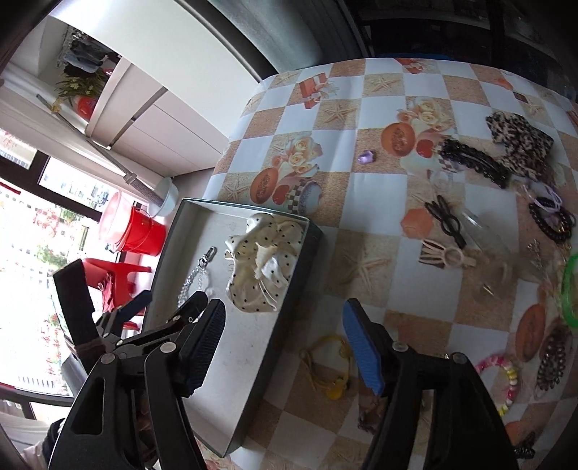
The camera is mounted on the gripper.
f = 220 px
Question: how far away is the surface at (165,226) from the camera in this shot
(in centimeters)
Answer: 147.0 cm

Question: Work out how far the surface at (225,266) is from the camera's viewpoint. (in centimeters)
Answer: 26.4 cm

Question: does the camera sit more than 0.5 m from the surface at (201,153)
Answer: yes

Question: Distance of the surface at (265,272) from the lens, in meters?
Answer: 0.202 m

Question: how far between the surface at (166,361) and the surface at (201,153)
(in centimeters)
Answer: 120.2 cm

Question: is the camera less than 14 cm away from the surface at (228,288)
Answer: no

